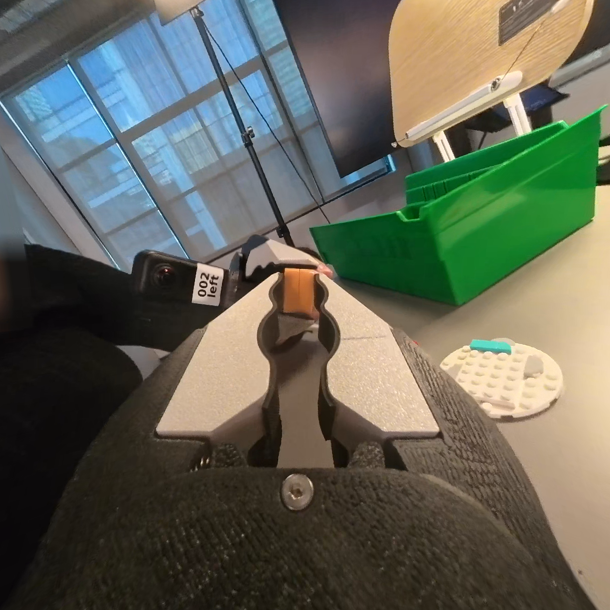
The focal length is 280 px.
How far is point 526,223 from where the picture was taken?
0.26 m

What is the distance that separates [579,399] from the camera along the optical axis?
0.473 feet

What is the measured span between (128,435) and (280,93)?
312.9 cm

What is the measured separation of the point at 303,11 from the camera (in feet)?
3.77

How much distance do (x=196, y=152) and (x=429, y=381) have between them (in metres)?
3.13

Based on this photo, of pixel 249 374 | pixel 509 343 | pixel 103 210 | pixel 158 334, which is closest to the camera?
pixel 249 374

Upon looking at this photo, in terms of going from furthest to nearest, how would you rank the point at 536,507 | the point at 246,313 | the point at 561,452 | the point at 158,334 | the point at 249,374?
the point at 158,334
the point at 561,452
the point at 246,313
the point at 249,374
the point at 536,507

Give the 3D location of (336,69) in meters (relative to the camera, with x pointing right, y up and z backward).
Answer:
(0.136, 1.064, -1.228)

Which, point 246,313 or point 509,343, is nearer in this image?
point 246,313

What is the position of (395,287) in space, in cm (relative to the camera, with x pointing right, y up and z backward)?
(11.0, 2.2, -34.4)

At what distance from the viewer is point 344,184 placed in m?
2.77

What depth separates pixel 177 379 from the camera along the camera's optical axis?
0.252 feet

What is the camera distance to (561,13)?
0.937 feet

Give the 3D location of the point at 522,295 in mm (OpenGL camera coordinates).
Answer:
(181, 9, -235)

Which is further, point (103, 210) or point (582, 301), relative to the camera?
point (103, 210)

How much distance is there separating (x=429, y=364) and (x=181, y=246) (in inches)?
124.62

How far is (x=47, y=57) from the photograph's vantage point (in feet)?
7.28

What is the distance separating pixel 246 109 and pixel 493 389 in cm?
305.7

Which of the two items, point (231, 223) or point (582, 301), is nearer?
point (582, 301)

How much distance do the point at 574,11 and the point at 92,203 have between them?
11.330ft

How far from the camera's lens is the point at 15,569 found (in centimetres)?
16.3

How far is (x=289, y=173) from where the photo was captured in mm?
2705

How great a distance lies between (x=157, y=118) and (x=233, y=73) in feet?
2.63
